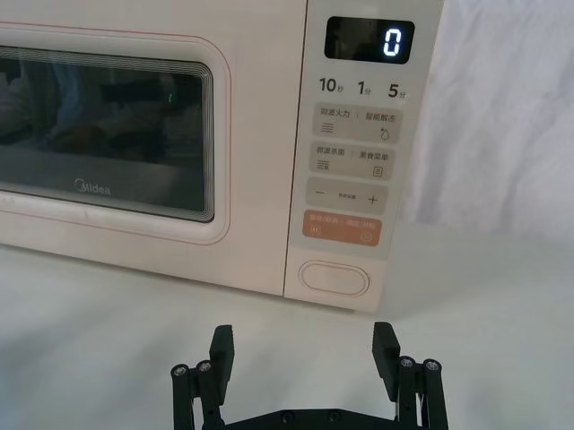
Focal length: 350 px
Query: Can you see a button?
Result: Yes.
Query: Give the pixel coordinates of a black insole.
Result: Not in view.
